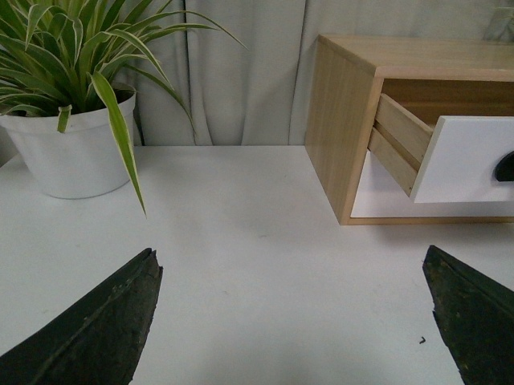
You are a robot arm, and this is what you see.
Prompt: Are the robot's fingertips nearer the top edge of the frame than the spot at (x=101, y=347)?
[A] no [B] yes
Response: B

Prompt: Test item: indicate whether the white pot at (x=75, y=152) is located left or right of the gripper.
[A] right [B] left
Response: B

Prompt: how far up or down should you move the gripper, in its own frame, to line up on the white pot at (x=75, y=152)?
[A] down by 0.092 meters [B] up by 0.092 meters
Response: A

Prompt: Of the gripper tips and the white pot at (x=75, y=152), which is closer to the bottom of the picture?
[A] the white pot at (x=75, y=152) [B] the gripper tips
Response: B

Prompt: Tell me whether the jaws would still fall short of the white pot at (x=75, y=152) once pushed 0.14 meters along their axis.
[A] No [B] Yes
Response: B

